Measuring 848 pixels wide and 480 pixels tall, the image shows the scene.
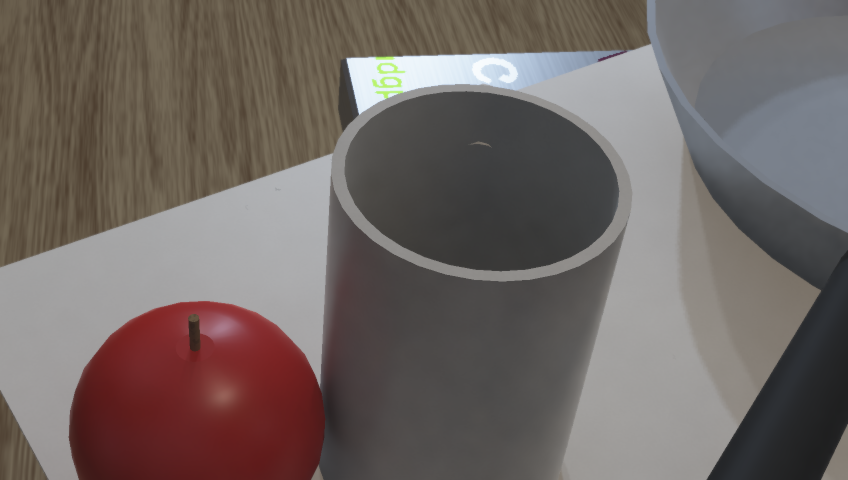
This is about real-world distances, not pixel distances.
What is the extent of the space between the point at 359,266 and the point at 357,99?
0.21 metres

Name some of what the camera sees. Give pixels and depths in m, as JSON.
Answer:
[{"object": "mug", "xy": [454, 332], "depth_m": 0.272}]

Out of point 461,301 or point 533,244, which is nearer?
point 461,301

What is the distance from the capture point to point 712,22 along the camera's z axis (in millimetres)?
501

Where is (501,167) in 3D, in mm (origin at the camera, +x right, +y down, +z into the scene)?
(20, -19, 324)

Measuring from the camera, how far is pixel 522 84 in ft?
1.60

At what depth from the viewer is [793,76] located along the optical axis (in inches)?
19.68

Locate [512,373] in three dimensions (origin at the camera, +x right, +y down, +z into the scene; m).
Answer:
(0.020, 0.030, 0.283)

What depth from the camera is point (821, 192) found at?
0.45 metres

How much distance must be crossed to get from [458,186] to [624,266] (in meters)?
0.11

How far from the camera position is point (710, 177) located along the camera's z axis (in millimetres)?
431

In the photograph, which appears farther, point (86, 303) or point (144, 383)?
point (86, 303)

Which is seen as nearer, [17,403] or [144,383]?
[144,383]

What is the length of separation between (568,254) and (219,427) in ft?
0.33

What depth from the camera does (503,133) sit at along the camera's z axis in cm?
31.6

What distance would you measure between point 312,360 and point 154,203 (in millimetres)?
1202

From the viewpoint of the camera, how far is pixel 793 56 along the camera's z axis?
1.674 ft

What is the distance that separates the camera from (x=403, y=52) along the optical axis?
1818 mm
